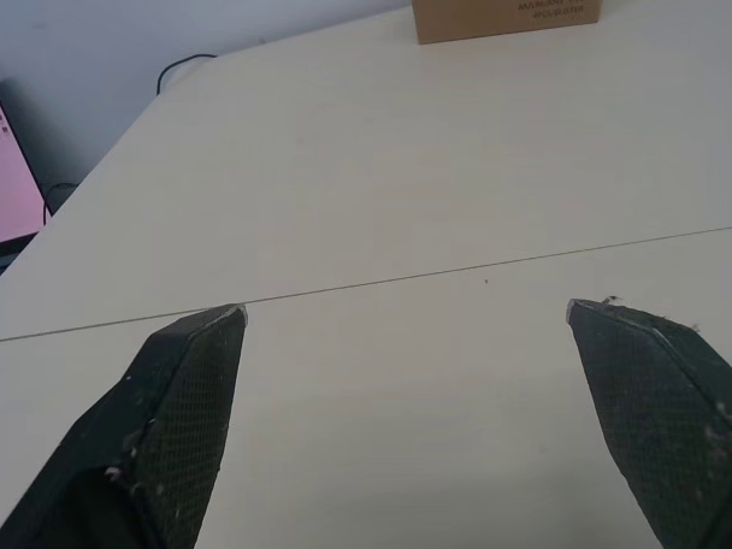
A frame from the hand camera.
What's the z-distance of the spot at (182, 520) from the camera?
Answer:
0.067 metres, roughly.
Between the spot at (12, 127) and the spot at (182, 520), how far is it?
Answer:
My estimate is 0.776 metres.
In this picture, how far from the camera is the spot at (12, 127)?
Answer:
0.647 metres from the camera.
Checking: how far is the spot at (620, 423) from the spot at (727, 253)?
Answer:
About 0.131 metres.
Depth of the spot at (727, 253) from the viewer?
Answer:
0.169 metres from the camera.
